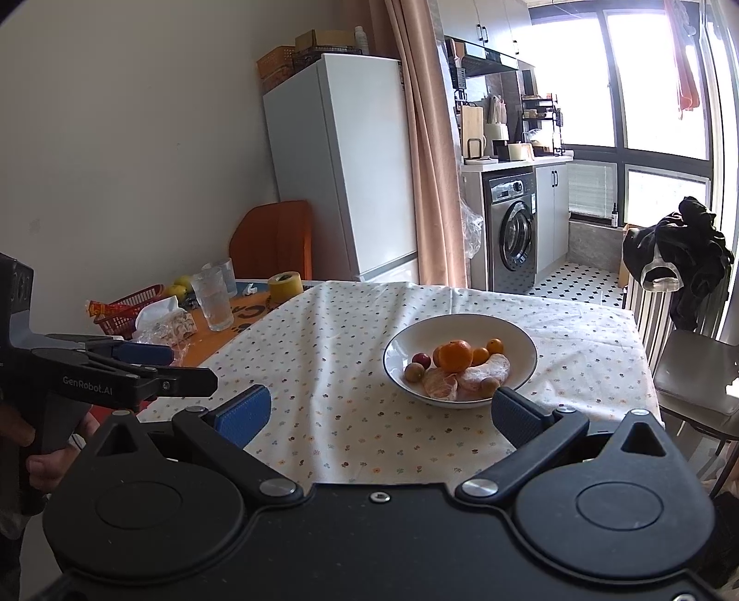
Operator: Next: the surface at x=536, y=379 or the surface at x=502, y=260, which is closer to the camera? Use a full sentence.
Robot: Looking at the surface at x=536, y=379 and the surface at x=502, y=260, what sits nearer the lens is the surface at x=536, y=379.
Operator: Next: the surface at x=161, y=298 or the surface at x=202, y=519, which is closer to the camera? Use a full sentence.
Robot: Looking at the surface at x=161, y=298 and the surface at x=202, y=519, what sits nearer the lens is the surface at x=202, y=519.
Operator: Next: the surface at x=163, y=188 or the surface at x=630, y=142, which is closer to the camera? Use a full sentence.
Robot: Looking at the surface at x=163, y=188 and the surface at x=630, y=142, what sits nearer the lens is the surface at x=163, y=188.
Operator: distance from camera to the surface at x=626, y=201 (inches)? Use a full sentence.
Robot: The distance from the camera to the surface at x=626, y=201 is 84.1 in.
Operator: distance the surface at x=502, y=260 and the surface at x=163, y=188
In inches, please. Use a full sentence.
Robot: A string stretched from the surface at x=502, y=260 to the surface at x=163, y=188 would measure 71.2 in.
